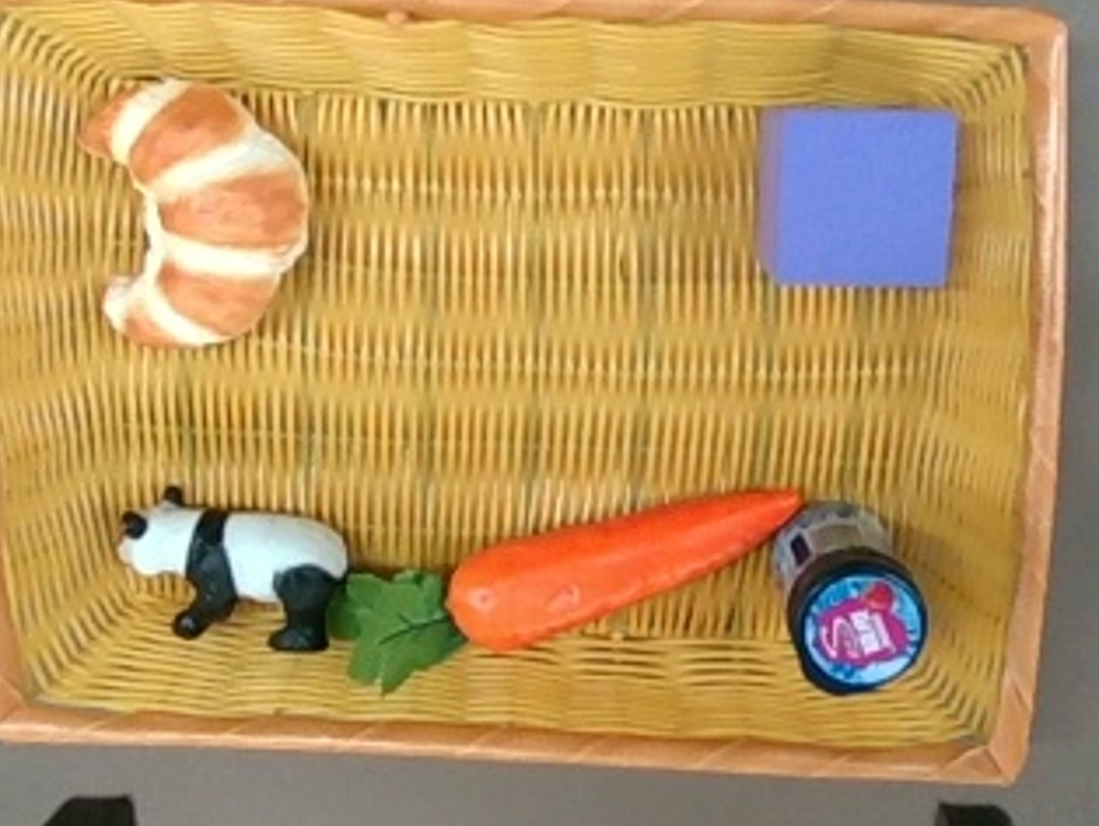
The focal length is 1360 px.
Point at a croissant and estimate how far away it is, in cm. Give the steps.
Position in the image: (225, 183)
Edges: (184, 83), (217, 340)
Size in the image = sqrt((217 - 184)^2 + (340 - 83)^2) = 259 px
Real size ≈ 9.4 cm
Depth = focal length * real size / size in the image = 1360 * 9.4 / 259 = 49.4 cm
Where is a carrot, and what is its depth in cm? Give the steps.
Position in the image: (519, 593)
Edges: (452, 615), (804, 497)
Size in the image = sqrt((804 - 452)^2 + (615 - 497)^2) = 371 px
Real size ≈ 14.4 cm
Depth = focal length * real size / size in the image = 1360 * 14.4 / 371 = 52.8 cm
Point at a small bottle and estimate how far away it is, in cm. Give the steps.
Position in the image: (855, 600)
Edges: (788, 613), (912, 576)
Size in the image = sqrt((912 - 788)^2 + (613 - 576)^2) = 129 px
Real size ≈ 4.5 cm
Depth = focal length * real size / size in the image = 1360 * 4.5 / 129 = 47.4 cm
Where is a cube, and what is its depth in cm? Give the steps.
Position in the image: (855, 183)
Edges: (761, 197), (953, 197)
Size in the image = 953 - 761 = 192 px
Real size ≈ 6.7 cm
Depth = focal length * real size / size in the image = 1360 * 6.7 / 192 = 47.5 cm
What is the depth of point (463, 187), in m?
0.532
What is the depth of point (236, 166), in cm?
48.6
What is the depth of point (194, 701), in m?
0.518
